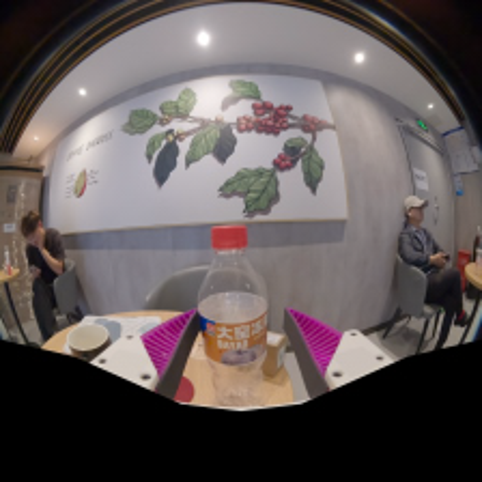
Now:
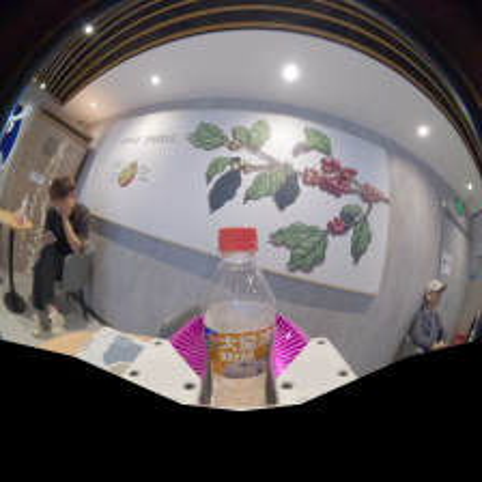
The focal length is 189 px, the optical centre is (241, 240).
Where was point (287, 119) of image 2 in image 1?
[210, 79]
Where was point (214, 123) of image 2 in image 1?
[142, 107]
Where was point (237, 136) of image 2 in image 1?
[166, 111]
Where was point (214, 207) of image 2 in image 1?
[161, 181]
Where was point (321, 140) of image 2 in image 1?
[248, 88]
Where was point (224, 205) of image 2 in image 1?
[169, 176]
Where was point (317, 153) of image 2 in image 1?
[246, 101]
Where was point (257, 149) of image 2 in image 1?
[186, 116]
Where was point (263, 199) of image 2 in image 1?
[203, 158]
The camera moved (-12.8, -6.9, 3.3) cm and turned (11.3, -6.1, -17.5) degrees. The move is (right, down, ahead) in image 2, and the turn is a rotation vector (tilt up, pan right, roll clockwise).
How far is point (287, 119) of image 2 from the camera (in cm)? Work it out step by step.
Same point in image 1: (210, 79)
Lens distortion: too large to triangulate
Depth ≈ 124.0 cm
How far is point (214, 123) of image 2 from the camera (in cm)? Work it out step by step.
Same point in image 1: (142, 107)
Lens distortion: too large to triangulate
Depth ≈ 132.4 cm
